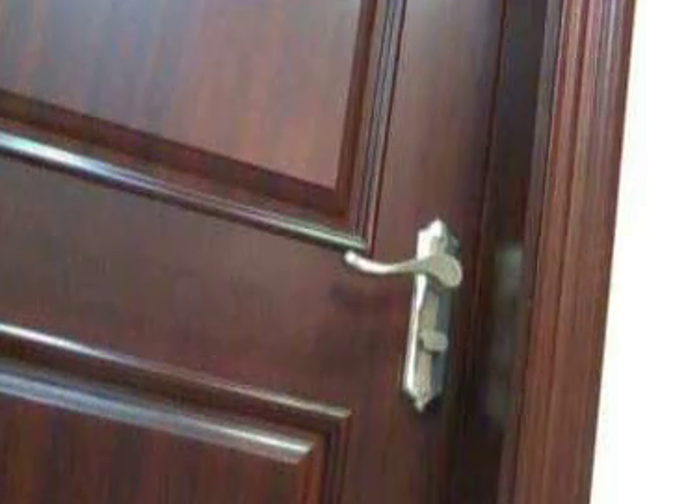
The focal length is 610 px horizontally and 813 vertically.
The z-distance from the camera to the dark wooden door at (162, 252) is 59 centimeters.
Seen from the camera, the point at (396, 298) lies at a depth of 64 centimeters.
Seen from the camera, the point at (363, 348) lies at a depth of 62 centimeters.
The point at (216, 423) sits 58 centimeters from the camera.
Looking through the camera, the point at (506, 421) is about 55 centimeters away.
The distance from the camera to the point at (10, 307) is 55 centimeters.
